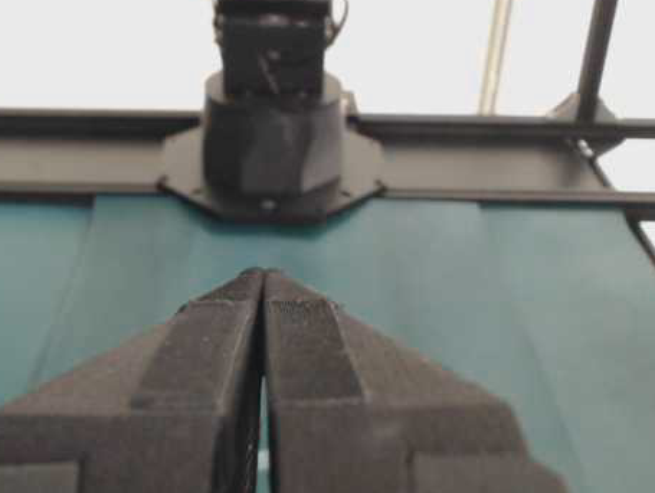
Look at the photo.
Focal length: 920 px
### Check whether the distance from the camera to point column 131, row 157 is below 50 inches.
Yep

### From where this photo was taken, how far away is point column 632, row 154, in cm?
103.6 centimeters

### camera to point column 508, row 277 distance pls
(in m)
0.746 meters

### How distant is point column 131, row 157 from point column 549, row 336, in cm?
44.1 centimeters

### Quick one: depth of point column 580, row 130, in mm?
988 millimeters

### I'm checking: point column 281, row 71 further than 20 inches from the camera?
Yep

